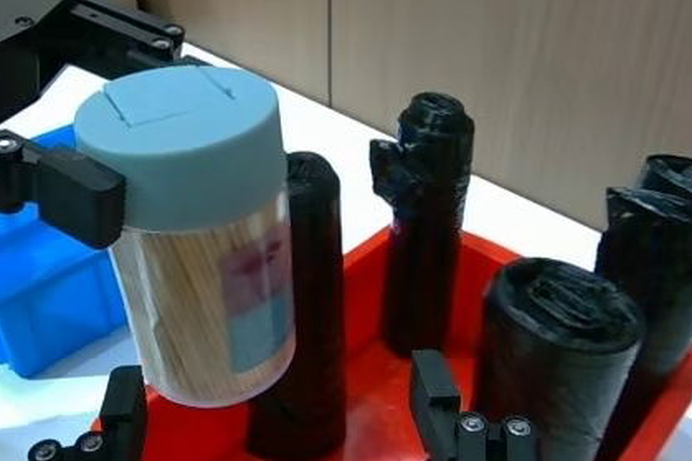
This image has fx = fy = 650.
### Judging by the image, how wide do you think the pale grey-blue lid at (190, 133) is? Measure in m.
Around 0.042 m across.

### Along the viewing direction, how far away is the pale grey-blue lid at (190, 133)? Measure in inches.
Approximately 5.5 in.

